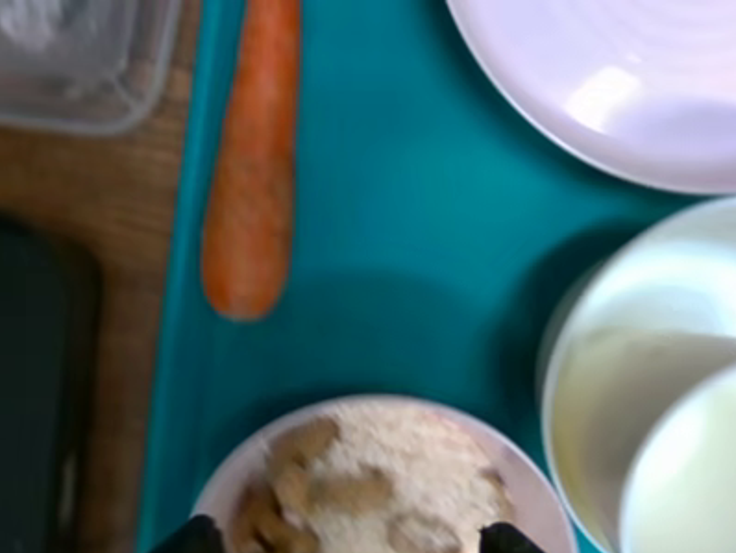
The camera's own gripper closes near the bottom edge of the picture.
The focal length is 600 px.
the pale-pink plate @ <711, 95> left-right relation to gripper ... right
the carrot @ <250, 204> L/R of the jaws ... left
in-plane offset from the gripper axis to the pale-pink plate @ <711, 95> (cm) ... 11.8 right / 5.7 up
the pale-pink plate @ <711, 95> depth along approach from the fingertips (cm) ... 14.0
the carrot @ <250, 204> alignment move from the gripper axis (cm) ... 3.1 left / 2.7 up
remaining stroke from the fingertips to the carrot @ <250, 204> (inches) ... 4.3
